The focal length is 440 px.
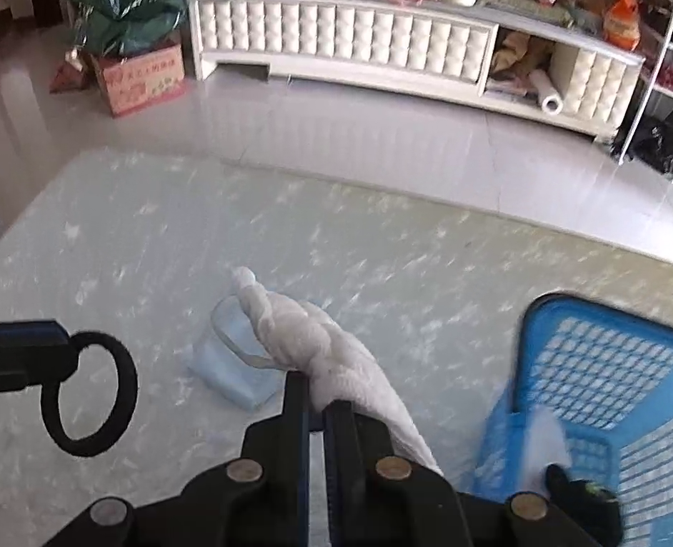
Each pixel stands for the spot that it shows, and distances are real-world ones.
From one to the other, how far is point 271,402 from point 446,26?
4.564 ft

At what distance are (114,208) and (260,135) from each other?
927mm

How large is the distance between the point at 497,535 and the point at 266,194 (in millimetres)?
455

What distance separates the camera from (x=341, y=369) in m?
0.106

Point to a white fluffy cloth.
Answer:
[332, 355]

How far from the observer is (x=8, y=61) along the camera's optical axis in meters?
2.007

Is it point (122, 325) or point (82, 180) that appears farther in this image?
point (82, 180)

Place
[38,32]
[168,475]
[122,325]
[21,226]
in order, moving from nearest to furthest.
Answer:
[168,475]
[122,325]
[21,226]
[38,32]

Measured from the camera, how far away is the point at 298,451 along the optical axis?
0.084 metres

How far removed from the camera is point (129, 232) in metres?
0.440

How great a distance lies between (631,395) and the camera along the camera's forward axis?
0.892 ft

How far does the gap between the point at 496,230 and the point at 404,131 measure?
3.263 feet

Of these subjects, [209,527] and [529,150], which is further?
[529,150]

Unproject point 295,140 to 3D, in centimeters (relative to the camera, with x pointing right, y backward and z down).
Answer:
(-12.5, -130.7, -41.4)

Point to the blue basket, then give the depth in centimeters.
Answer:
[625, 427], 28.2 centimeters

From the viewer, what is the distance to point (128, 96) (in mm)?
1362

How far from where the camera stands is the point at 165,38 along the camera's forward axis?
133.6 centimetres

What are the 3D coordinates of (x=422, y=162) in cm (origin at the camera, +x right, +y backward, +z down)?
(26.3, -127.6, -33.5)

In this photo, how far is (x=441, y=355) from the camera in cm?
36.2

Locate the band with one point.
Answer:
(89,391)
